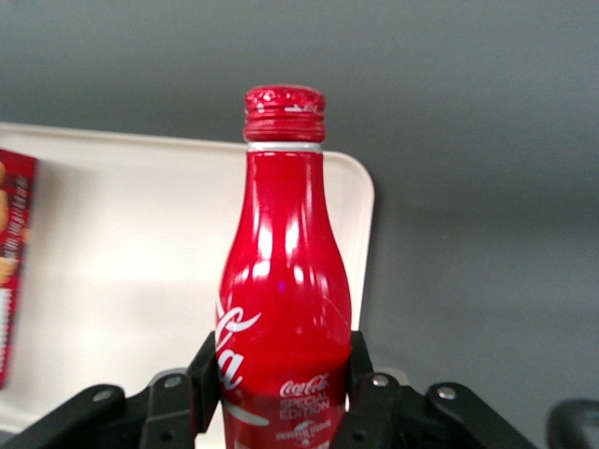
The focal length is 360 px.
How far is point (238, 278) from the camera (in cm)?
11.5
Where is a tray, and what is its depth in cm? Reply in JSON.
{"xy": [136, 212], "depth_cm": 31.3}
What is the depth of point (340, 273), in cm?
12.1
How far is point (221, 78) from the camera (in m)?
0.313
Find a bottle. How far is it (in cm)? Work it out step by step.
Position in the image: (284, 308)
Edges: (225, 267), (343, 267)
Apparent size = 343 − 225 = 118 px
Actual size ≈ 3.9 cm
Depth = focal length × actual size / apparent size = 360 × 3.9 / 118 = 11.9 cm
